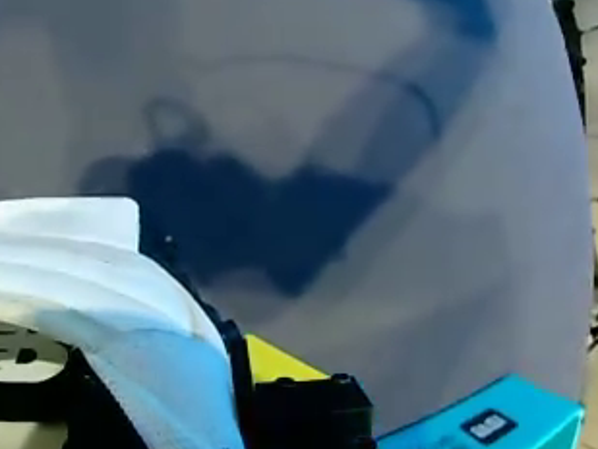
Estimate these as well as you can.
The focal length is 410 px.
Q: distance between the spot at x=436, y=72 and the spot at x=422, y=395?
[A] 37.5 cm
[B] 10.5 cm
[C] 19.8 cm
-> [A]
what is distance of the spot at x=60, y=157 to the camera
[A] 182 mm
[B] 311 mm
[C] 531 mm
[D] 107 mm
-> [B]
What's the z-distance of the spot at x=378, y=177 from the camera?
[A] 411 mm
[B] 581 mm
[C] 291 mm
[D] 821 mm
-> [A]
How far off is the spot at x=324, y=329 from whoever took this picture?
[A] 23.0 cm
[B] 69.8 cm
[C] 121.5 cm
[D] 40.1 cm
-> [D]
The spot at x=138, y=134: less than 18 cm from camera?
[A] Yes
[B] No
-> [B]
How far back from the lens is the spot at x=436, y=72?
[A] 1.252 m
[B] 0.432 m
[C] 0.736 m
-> [B]
